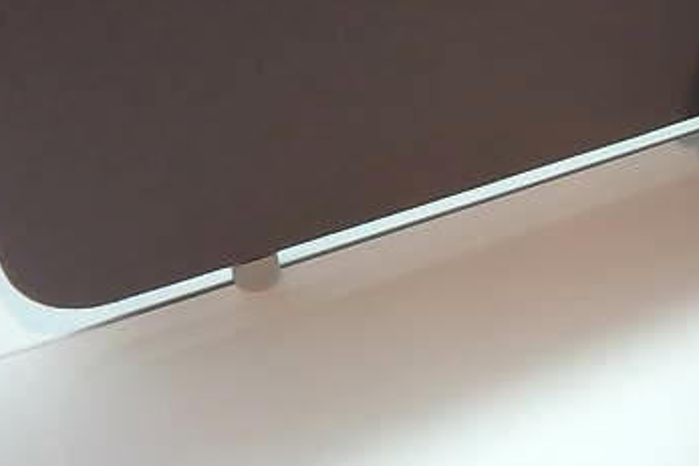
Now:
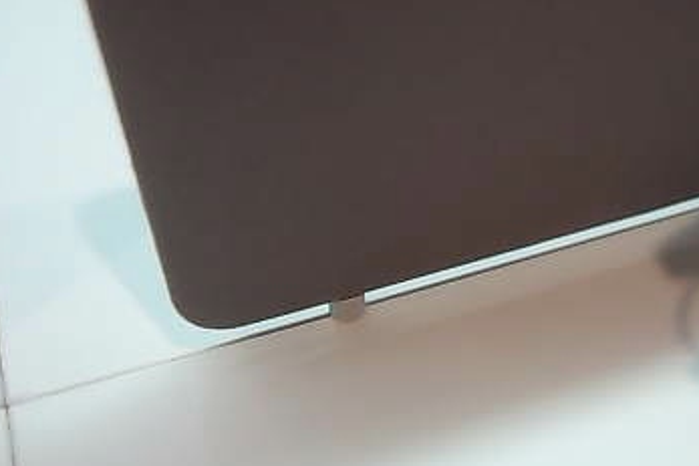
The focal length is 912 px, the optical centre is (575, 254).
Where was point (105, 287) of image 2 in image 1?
out of view
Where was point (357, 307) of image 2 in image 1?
[269, 271]
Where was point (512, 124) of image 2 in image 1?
[455, 17]
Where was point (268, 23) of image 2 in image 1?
out of view
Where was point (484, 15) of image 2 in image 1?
out of view
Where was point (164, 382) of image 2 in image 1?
[9, 382]
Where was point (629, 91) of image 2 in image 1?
out of view
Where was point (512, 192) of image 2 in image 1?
[462, 112]
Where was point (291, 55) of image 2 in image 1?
out of view
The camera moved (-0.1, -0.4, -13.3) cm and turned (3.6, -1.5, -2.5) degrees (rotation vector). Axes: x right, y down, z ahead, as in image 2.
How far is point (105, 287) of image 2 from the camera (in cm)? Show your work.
Match in image 1: out of view, so can't triangulate
Depth: about 60.7 cm
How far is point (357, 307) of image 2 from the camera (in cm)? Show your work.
Match in image 1: (269, 271)
Lens distortion: small
With the camera's turn undone = (269, 271) rotated by (-3.6, 1.5, 2.5) degrees = (293, 315)
Parallax in x = 293 - 357 = -64 px
Pixels from centre = 293 - 575 = -282 px
Depth = (focal length * move right - pixels from centre * move ahead) / parallax = (912 * (-0.1) - (-282) * (-13.3)) / (-64) = (-91.2 - 3750.6) / (-64) = -3841.8 / (-64) = 60.0 cm
